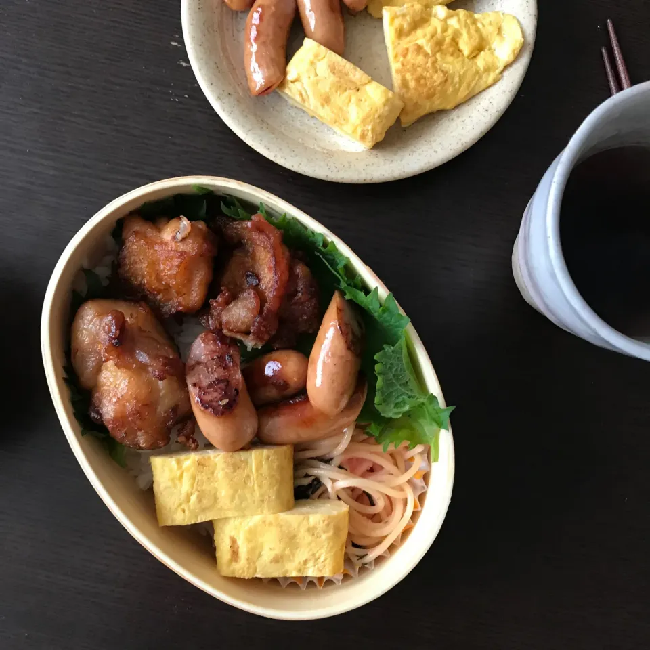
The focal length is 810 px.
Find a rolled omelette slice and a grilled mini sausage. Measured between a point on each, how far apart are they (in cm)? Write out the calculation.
Rolled omelette slice: at (222, 484), depth ≈ 30.6 cm
Grilled mini sausage: at (335, 358), depth ≈ 29.8 cm
Offset across the image ≈ 6.4 cm
Depth offset = 30.6 - 29.8 = 0.8 cm
Straight-line distance = √(offset across the image² + depth offset²) = √(6.4² + 0.8²) = 6.4 cm
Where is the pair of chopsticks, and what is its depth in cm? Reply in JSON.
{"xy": [619, 63], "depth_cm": 36.1}
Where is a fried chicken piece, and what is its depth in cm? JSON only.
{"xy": [130, 372], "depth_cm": 30.8}
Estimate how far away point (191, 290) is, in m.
0.32
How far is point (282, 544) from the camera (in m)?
0.31
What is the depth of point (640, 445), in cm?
36.0
